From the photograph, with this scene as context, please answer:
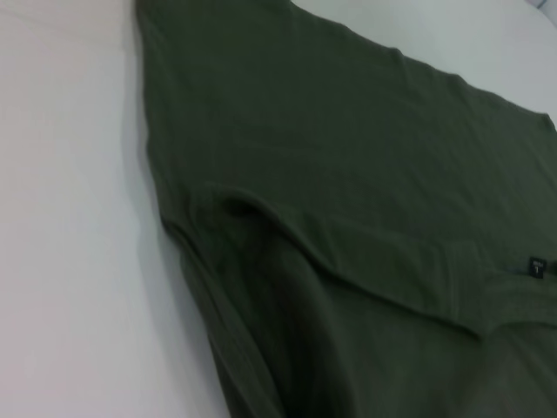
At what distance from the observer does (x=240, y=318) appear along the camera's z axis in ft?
0.796

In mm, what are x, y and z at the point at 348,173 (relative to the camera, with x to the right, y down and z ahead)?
(52, -26, 360)

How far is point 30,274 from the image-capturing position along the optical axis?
0.208 meters

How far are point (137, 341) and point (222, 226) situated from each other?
77 millimetres

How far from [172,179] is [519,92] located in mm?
559

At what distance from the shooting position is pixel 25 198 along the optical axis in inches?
8.96

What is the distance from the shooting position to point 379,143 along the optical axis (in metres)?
0.410

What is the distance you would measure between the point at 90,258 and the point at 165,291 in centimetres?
3.4

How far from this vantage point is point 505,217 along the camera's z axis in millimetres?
442

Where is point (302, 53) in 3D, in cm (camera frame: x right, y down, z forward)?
(2.4, -13.0, 43.5)

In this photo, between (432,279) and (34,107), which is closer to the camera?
(34,107)

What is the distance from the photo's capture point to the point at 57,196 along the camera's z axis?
235 mm

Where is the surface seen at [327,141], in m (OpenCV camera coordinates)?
(0.039, -0.050, 0.371)

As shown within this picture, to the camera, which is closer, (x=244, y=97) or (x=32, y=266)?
(x=32, y=266)

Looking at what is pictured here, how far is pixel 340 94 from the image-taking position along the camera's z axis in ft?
1.395

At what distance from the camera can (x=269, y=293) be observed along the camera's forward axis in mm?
258

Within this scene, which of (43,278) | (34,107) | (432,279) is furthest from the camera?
(432,279)

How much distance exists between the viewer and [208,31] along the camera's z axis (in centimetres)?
38.1

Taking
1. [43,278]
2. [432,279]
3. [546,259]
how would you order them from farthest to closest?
[546,259]
[432,279]
[43,278]

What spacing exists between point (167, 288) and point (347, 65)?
0.987 feet

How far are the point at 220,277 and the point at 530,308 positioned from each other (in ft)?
0.782

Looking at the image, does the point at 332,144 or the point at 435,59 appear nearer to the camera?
the point at 332,144

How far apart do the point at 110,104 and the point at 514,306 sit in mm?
287
